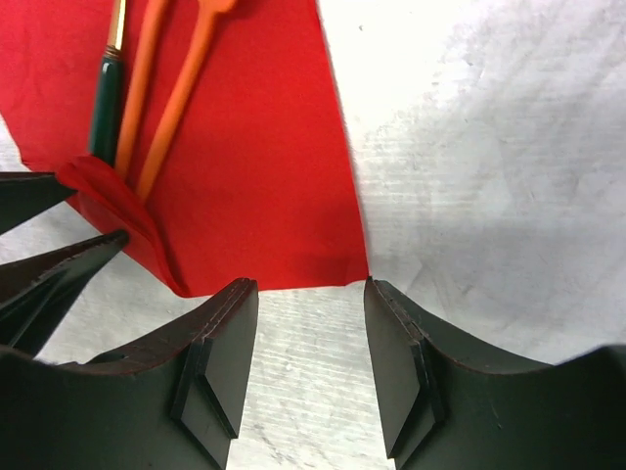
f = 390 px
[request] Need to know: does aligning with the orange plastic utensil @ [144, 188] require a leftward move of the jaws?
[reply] Yes
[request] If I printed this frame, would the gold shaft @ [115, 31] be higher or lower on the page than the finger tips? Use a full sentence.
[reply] The gold shaft @ [115, 31] is higher in the frame.
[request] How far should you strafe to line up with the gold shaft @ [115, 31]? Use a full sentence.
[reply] The arm's lateral step to align the jaws with the gold shaft @ [115, 31] is 90mm to the left.
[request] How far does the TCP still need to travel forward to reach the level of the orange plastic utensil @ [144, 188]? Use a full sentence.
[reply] In the gripper's forward direction, the gap from the tips to the orange plastic utensil @ [144, 188] measures 68mm.
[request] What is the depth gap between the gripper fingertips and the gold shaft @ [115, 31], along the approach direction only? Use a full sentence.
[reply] In the gripper's forward direction, the gap from the tips to the gold shaft @ [115, 31] measures 107mm.
